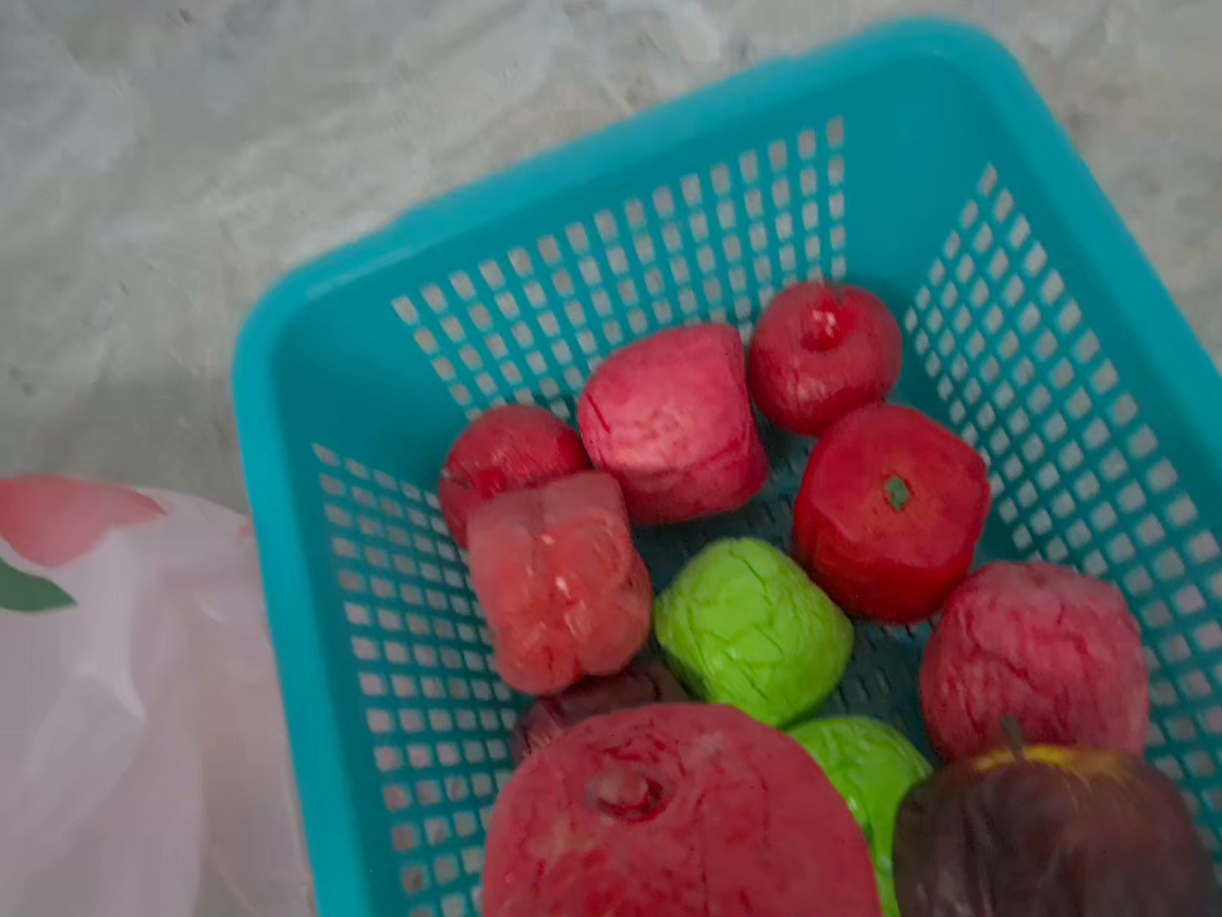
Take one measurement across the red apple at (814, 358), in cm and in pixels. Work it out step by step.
Real size ≈ 5.9 cm
Edge pixels: (749, 358), (902, 358)
Apparent size = 902 - 749 = 153 px
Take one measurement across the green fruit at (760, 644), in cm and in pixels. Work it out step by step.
Real size ≈ 6.4 cm
Edge pixels: (684, 568), (819, 703)
Apparent size = √((819 - 684)² + (703 - 568)²) = 191 px
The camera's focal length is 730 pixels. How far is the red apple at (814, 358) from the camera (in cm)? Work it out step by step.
Distance from the camera = focal length · real size / apparent size = 730 · 5.9 / 153 = 28.2 cm
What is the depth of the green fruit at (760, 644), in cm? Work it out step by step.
Distance from the camera = focal length · real size / apparent size = 730 · 6.4 / 191 = 24.5 cm
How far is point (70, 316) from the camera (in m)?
0.39
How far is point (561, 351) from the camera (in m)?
0.29
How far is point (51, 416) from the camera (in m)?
0.37
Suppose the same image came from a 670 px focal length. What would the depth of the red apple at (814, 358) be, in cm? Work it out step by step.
Distance from the camera = focal length · real size / apparent size = 670 · 5.9 / 153 = 25.8 cm
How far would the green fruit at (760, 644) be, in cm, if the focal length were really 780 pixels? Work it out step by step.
Distance from the camera = focal length · real size / apparent size = 780 · 6.4 / 191 = 26.1 cm
